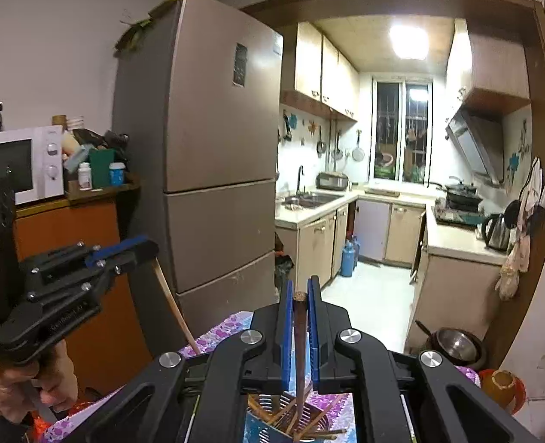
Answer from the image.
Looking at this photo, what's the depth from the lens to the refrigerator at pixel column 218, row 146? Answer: 34.8 inches
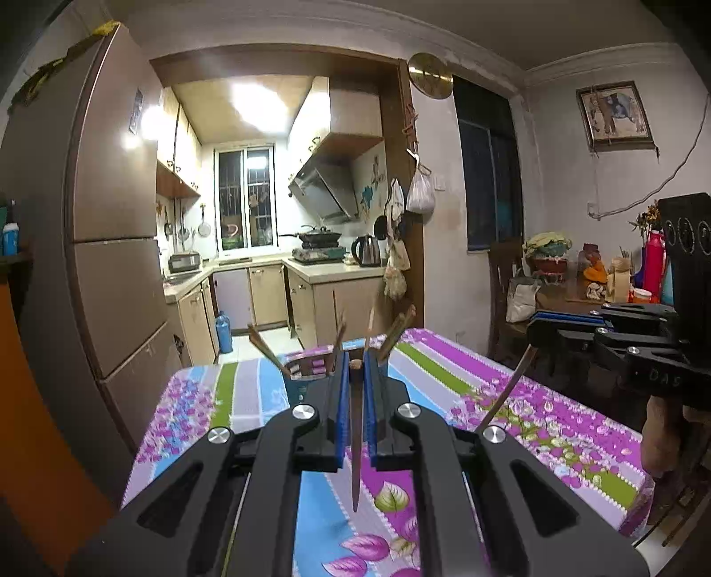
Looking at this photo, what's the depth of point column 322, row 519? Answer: 9.3 inches
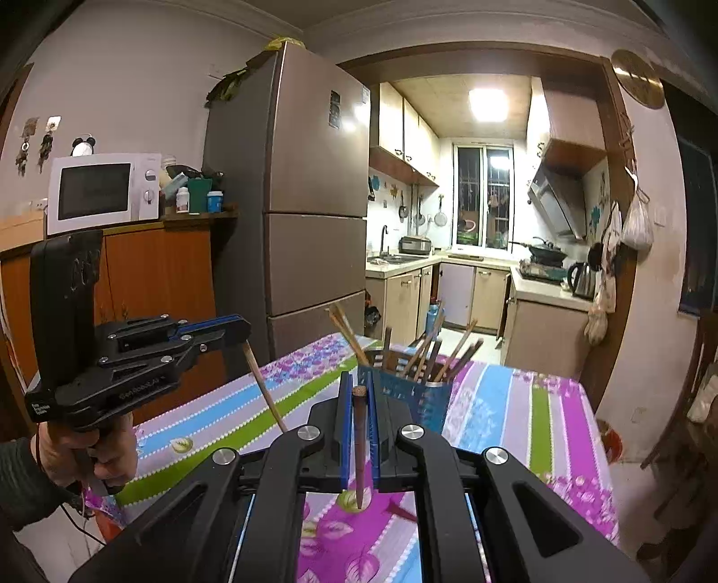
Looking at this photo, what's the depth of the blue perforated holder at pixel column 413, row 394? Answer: 13.8 inches
